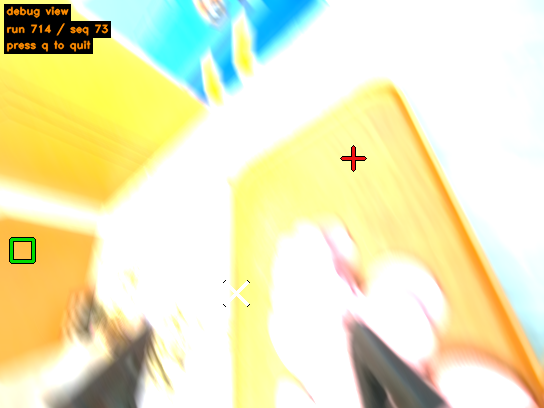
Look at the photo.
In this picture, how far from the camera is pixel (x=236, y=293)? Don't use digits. Twenty-seven centimetres
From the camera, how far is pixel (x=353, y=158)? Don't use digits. Twenty-three centimetres
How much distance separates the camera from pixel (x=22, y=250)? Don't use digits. Fifty-eight centimetres
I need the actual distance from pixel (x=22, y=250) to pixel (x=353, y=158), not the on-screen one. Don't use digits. Eighty-eight centimetres
